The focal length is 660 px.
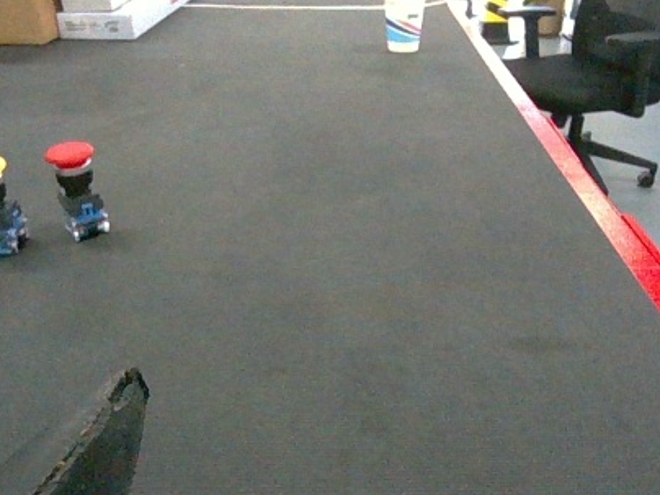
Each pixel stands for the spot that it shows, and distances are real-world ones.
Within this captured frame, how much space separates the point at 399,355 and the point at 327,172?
312 millimetres

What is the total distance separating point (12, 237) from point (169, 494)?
301mm

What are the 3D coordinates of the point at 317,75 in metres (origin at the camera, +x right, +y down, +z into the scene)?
(-0.019, -0.263, 1.009)

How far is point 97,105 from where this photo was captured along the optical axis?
2.944 feet

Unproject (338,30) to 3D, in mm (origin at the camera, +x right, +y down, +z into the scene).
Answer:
(17, -417, 1261)

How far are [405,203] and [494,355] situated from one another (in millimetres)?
238

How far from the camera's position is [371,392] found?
41.5 cm

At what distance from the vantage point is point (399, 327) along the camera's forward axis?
473 mm

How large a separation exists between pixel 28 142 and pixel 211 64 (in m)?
0.364

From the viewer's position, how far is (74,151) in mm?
548

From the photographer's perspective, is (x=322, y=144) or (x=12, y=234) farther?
(x=322, y=144)

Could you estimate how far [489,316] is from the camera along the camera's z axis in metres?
0.484

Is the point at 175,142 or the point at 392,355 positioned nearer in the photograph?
the point at 392,355

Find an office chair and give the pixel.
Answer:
[623, 22]

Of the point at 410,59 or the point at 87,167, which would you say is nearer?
the point at 87,167

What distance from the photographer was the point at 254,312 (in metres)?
0.488

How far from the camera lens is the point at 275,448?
0.378 m

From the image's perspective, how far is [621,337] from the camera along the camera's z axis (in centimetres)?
46.2
